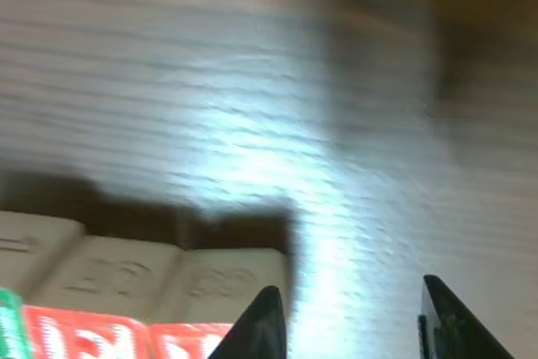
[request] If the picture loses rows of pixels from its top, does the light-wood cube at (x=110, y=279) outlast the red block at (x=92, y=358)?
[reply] no
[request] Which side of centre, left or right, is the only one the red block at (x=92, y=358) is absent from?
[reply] right
